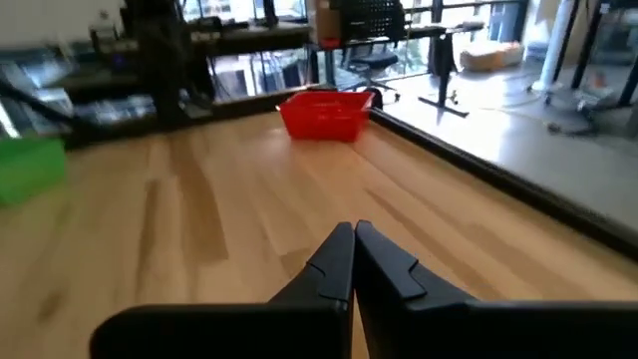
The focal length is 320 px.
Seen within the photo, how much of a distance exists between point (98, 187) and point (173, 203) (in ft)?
0.487

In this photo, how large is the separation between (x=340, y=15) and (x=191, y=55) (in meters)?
2.002

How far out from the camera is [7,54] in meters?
2.531

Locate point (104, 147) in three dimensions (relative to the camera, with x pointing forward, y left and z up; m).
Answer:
(0.619, 0.426, 0.063)

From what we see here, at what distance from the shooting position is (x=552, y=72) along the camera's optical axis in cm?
337.8

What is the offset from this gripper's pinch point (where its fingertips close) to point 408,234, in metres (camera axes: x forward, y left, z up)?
(0.224, -0.076, -0.038)

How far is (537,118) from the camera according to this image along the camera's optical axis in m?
2.876

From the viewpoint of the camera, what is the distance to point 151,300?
27.9cm

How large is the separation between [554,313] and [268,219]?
35.1 cm

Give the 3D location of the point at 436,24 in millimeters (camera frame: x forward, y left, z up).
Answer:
(2987, -1037, 1445)

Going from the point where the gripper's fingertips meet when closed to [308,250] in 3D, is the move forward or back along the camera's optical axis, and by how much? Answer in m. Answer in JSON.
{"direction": "forward", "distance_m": 0.213}

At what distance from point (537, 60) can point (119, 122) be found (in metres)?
5.069

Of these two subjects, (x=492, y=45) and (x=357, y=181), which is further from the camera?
(x=492, y=45)

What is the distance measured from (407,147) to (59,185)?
54.0cm

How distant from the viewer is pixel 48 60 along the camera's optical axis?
2.609 m

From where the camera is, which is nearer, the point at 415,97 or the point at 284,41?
the point at 284,41

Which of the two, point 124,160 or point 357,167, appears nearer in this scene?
point 357,167

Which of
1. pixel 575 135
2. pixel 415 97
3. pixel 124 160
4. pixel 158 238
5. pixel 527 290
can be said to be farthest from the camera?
pixel 415 97

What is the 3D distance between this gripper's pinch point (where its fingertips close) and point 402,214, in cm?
26.6

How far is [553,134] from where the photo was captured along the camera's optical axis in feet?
8.434

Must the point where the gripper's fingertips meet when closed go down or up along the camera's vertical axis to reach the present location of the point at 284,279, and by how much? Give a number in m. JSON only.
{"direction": "down", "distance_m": 0.071}

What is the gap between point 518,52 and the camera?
4.258m

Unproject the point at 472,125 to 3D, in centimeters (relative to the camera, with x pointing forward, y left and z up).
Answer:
(282.8, -129.4, 48.0)

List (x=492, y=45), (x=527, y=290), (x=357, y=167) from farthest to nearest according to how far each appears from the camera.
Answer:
(x=492, y=45) → (x=357, y=167) → (x=527, y=290)

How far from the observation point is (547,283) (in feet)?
0.871

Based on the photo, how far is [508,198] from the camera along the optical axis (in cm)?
37.6

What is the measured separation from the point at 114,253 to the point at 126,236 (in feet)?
0.093
